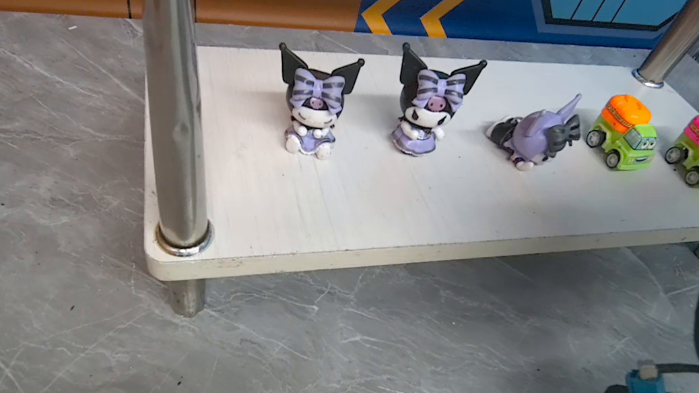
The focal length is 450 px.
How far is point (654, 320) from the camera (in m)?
0.36
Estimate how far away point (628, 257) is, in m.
0.40
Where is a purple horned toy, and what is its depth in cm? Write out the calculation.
Pixel: (536, 135)
Opposite edges: (532, 112), (548, 159)
Apparent span = √((548 - 532)² + (159 - 112)²) = 50 px
Real span ≈ 3.2 cm
Distance from the camera = focal length × real span / apparent span = 450 × 3.2 / 50 = 28.8 cm
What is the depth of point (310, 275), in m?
0.33
